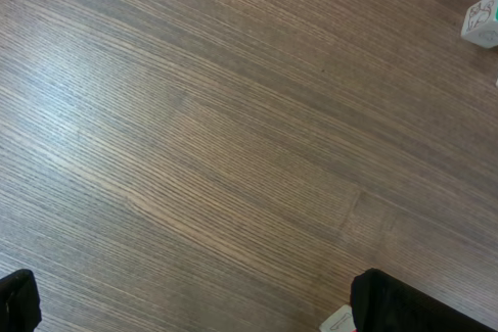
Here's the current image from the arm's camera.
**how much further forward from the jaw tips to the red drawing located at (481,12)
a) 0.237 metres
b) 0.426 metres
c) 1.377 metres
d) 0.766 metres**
a

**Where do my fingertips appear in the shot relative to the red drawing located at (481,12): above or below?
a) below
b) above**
a

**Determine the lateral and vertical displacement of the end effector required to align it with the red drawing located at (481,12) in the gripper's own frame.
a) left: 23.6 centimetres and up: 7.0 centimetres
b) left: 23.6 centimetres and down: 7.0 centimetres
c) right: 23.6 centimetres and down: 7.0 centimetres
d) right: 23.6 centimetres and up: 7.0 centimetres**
d

